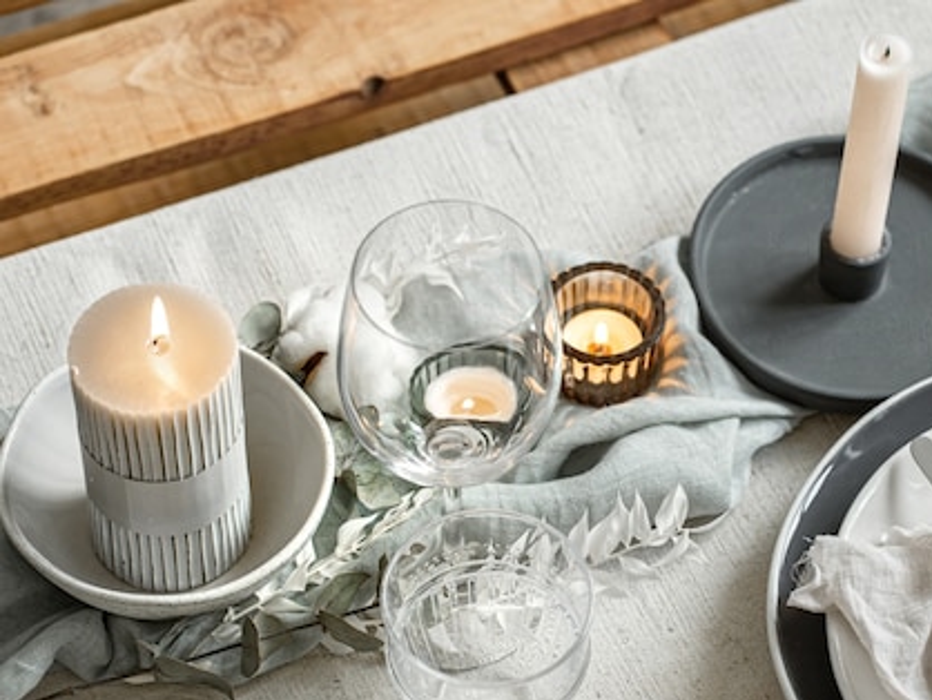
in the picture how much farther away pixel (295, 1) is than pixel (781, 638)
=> approximately 0.25 meters
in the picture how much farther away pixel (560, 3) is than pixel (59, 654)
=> approximately 0.29 meters
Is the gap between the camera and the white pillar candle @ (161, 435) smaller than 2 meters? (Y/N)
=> Y
